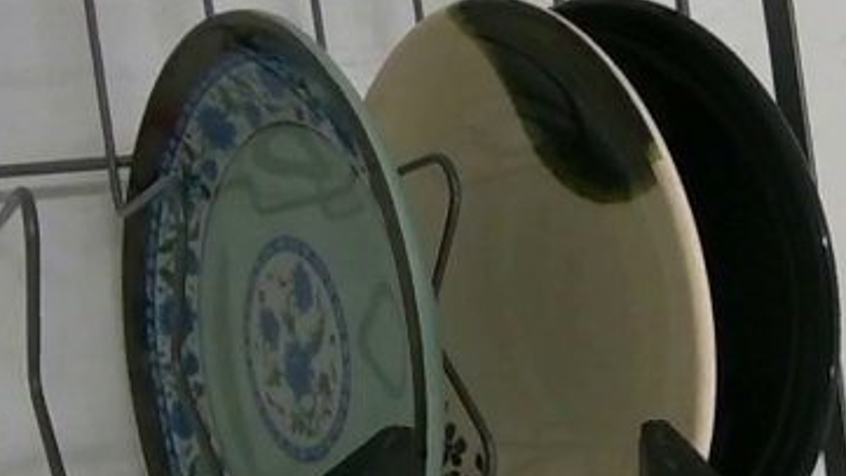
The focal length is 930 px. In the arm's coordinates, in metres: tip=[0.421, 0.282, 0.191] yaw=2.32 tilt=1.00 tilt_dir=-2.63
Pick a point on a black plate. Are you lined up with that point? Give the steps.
Black plate: pixel (751, 188)
Where the gripper would land if lowered vertically: (374, 421)
Gap right in the image ≈ 0.057 m
Gap up in the image ≈ 0.051 m
Image right, in the arm's axes = (cos(yaw), sin(yaw)) = (cos(2.32), sin(2.32)) = (-0.681, 0.732)
Image up, in the arm's axes = (-sin(yaw), cos(yaw)) = (-0.732, -0.681)
Move = gap right × image right + gap up × image up = 0.057 × (-0.681, 0.732) + 0.051 × (-0.732, -0.681) = (-0.076, 0.007) m
Goal = tip + move = (0.421, 0.282) + (-0.076, 0.007) = (0.345, 0.289) m
Distance to move = √((-0.076)² + 0.007²) = 0.076 m
Lined up (within 0.02 m)? 0.076 ≥ 0.02, so no
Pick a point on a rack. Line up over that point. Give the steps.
Rack: pixel (10, 188)
Where the gripper would land if lowered vertically: (374, 421)
Gap right in the image ≈ -0.104 m
Gap up in the image ≈ 0.067 m
Image right, in the arm's axes = (cos(yaw), sin(yaw)) = (cos(2.32), sin(2.32)) = (-0.681, 0.732)
Image up, in the arm's axes = (-sin(yaw), cos(yaw)) = (-0.732, -0.681)
Move = gap right × image right + gap up × image up = -0.104 × (-0.681, 0.732) + 0.067 × (-0.732, -0.681) = (0.022, -0.122) m
Goal = tip + move = (0.421, 0.282) + (0.022, -0.122) = (0.443, 0.160) m
Distance to move = √(0.022² + (-0.122)²) = 0.124 m
Lined up already (within 0.02 m)? 0.124 ≥ 0.02, so no
